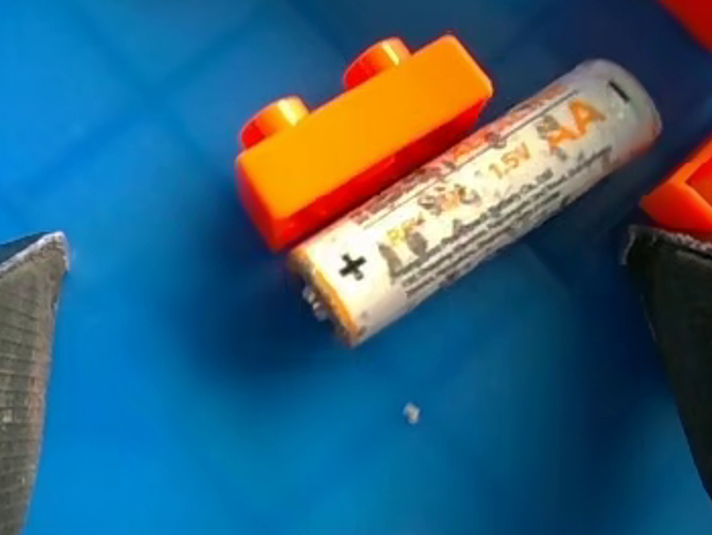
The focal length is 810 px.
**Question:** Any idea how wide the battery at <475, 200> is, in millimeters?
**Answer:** 14

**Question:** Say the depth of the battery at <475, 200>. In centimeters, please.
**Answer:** 9.8

